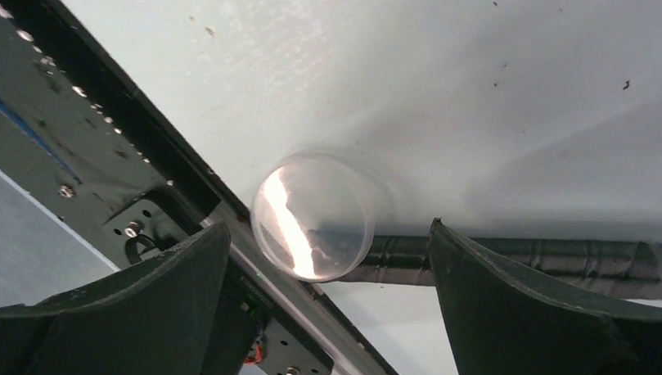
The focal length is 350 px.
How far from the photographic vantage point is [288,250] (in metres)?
0.196

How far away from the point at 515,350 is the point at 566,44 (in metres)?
0.105

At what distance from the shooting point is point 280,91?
0.528ft

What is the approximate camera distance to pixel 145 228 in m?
0.239

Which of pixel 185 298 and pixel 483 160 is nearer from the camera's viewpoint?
pixel 185 298

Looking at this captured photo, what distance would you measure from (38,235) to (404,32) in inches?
12.72

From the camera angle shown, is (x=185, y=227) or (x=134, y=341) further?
(x=185, y=227)

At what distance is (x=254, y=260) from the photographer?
0.243 meters

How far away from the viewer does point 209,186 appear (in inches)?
8.61

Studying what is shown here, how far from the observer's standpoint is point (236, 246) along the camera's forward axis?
0.238m

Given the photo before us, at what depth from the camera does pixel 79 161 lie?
22.1 cm

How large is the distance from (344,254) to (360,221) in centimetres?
2.0

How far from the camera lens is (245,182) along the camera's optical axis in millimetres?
200

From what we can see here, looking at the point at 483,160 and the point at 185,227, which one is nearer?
the point at 483,160

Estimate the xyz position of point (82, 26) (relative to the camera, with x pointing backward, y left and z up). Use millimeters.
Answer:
(-168, 120, 77)

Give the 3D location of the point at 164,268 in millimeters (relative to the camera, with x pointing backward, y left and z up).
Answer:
(-94, 45, -22)

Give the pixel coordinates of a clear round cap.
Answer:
(312, 214)

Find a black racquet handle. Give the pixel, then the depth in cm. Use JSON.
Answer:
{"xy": [538, 258], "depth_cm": 15.7}

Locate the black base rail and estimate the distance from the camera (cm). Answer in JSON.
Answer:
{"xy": [79, 132], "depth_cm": 20.8}

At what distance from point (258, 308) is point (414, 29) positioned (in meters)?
0.210
